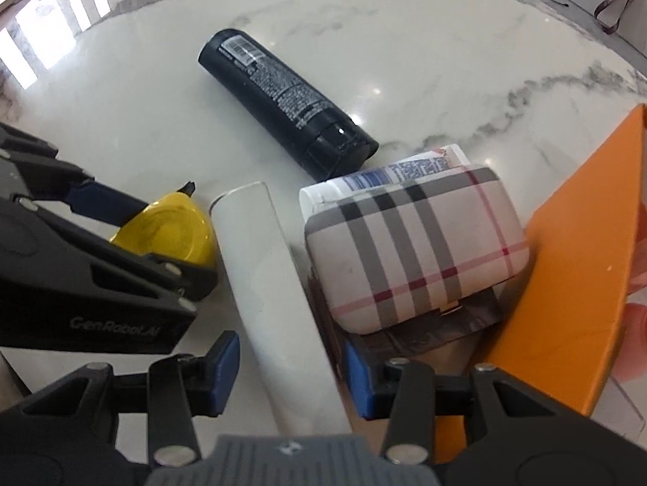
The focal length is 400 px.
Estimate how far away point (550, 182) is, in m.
0.229
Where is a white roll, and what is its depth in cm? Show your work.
Pixel: (276, 315)
Endpoints: (244, 327), (308, 305)
Span in pixels = sqrt((308 - 244)^2 + (327 - 305)^2) = 68 px
Physical span: about 2.3 cm
Depth = focal length * physical span / span in pixels = 400 * 2.3 / 68 = 13.5 cm
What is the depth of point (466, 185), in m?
0.176
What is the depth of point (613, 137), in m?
0.132
